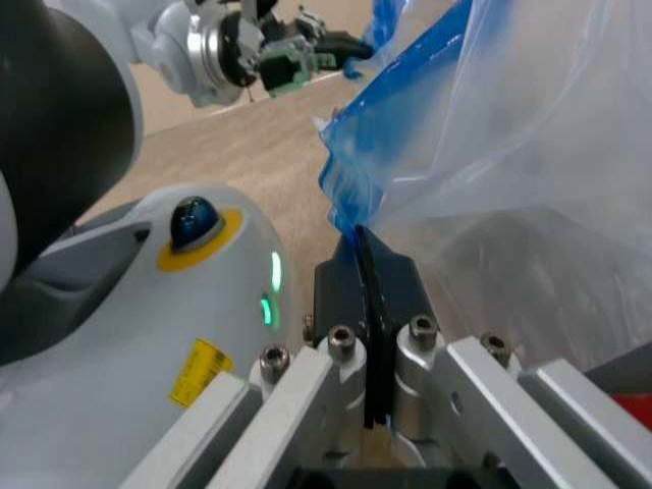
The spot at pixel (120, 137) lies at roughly 32.5 centimetres from the camera.
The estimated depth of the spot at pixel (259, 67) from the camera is 36.4 centimetres.
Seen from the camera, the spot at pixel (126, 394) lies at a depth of 21.3 centimetres.
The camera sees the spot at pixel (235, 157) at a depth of 148.8 centimetres.
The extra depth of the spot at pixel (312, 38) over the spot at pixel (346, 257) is 22.4 centimetres.
